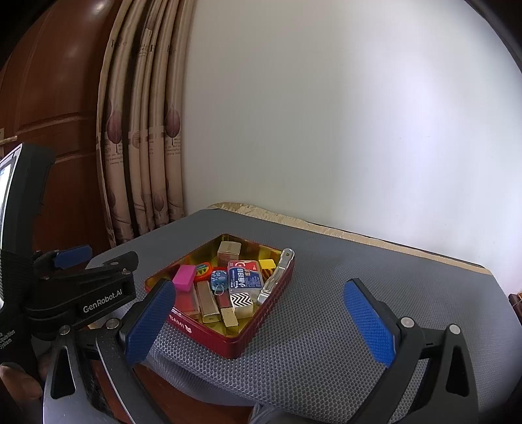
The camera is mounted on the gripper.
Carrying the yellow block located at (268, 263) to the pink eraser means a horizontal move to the left in the frame.
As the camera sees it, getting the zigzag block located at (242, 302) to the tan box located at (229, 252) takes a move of 1.5 inches left, 2.9 inches up and 4.2 inches forward.
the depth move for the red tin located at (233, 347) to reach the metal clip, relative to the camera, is farther
